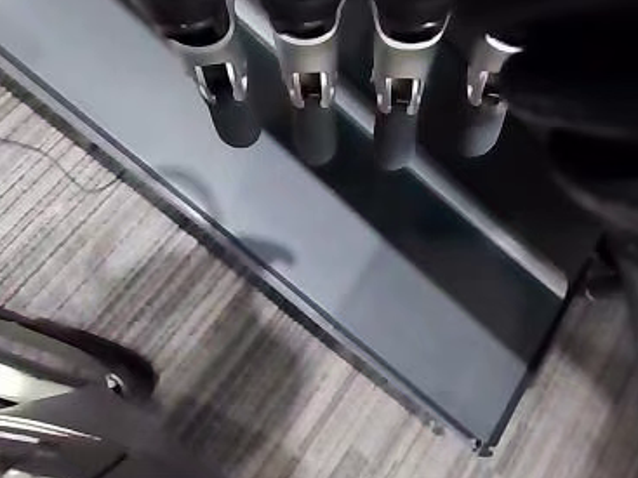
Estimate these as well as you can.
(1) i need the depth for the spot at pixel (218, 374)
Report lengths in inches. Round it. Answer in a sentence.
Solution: The z-distance from the camera to the spot at pixel (218, 374) is 24 inches.
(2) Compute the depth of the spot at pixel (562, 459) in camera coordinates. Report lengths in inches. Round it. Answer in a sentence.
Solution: The range from the camera to the spot at pixel (562, 459) is 28 inches.
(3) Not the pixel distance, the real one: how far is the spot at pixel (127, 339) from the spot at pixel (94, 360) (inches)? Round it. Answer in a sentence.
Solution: Measured in 3D, the distance from the spot at pixel (127, 339) to the spot at pixel (94, 360) is 3 inches.
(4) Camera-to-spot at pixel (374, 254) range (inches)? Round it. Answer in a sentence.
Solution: The camera is separated from the spot at pixel (374, 254) by 21 inches.
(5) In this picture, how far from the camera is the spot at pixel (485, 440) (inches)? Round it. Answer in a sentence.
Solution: From the viewpoint of this photo, the spot at pixel (485, 440) is 21 inches away.
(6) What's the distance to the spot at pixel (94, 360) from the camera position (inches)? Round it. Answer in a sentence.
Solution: By my estimate, the spot at pixel (94, 360) is 20 inches from the camera.
